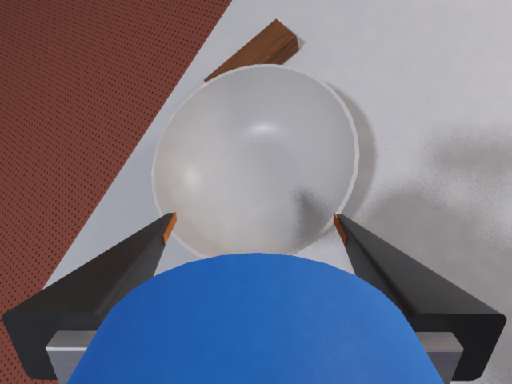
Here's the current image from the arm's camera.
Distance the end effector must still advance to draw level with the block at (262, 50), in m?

Only counting the approach direction, the block at (262, 50) is forward of the fingertip plane by 0.214 m.

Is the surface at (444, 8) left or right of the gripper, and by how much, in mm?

Lining my fingers up with the surface at (444, 8) takes a sideways move of 186 mm to the right.

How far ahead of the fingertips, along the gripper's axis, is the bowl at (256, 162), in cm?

The gripper's remaining advance to be level with the bowl at (256, 162) is 15.7 cm.

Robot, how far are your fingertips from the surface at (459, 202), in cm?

Right now, the surface at (459, 202) is 19.2 cm from the gripper tips.

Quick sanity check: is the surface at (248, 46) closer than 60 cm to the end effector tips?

Yes.

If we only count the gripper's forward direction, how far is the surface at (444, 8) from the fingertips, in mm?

In the gripper's forward direction, the gap from the tips to the surface at (444, 8) measures 211 mm.

